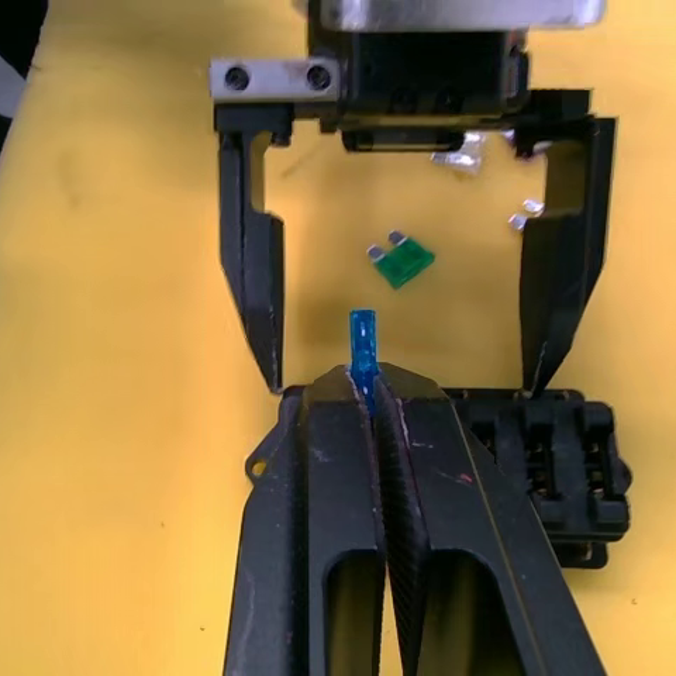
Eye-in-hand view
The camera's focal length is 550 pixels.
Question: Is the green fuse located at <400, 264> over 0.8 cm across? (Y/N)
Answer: Y

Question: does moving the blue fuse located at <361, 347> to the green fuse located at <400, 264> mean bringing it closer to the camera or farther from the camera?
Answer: Farther

